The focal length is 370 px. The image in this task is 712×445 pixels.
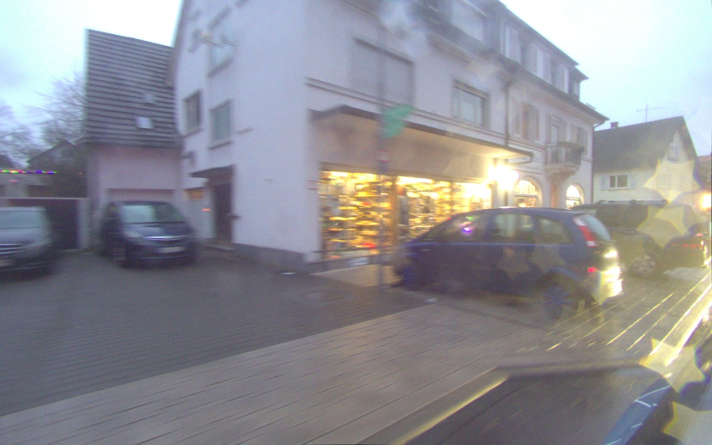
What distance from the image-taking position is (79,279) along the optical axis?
7383 millimetres

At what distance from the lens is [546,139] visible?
18005 mm

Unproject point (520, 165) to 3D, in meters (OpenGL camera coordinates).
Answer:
(7.39, 2.24, -16.13)

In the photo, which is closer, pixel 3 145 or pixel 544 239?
pixel 544 239

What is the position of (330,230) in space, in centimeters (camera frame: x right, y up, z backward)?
(-59, -33, -1052)

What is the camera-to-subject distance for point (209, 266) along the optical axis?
9136 mm

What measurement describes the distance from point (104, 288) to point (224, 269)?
99.8 inches

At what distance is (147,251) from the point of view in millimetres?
8500

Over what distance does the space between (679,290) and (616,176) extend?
117 feet

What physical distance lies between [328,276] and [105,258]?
6789 mm

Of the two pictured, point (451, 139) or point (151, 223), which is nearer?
point (151, 223)

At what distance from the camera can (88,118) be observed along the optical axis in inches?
549

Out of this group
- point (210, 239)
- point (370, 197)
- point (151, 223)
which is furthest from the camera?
point (210, 239)

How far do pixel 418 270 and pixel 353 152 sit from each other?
12.8ft

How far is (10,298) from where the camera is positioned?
5.86m

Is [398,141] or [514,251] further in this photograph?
[398,141]

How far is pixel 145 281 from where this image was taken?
24.3 ft

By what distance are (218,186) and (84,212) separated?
529cm

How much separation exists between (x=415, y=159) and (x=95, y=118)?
12293mm

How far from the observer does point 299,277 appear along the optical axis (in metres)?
8.24

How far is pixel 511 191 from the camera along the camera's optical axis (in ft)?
51.4

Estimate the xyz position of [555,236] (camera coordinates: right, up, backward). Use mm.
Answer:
(3046, -253, -5498)

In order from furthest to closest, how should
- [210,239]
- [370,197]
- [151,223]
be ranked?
1. [210,239]
2. [370,197]
3. [151,223]
